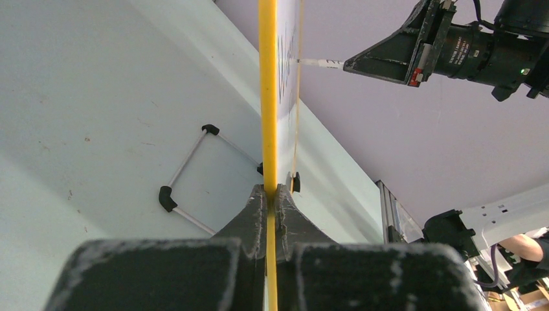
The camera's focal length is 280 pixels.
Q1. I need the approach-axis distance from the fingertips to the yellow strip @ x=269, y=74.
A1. Roughly 1.3cm ahead of the tips.

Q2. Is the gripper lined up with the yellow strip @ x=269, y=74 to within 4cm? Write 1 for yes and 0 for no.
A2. 0

